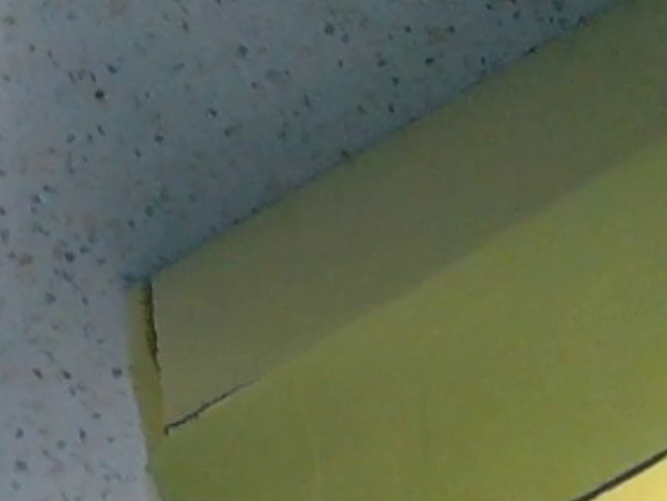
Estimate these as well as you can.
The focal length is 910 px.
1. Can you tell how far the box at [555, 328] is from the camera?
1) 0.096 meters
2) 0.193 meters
1
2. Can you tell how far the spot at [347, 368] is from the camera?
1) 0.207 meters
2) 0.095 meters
2
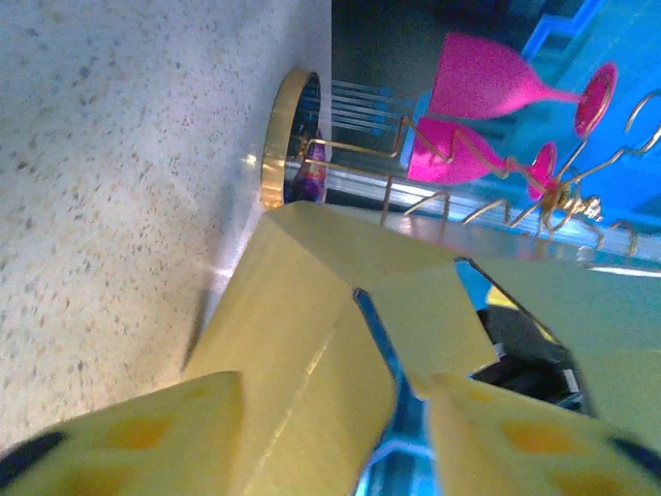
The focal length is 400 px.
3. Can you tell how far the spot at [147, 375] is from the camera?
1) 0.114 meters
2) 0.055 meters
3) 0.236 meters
3
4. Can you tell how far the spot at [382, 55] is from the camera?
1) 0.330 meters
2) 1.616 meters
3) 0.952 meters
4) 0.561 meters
4
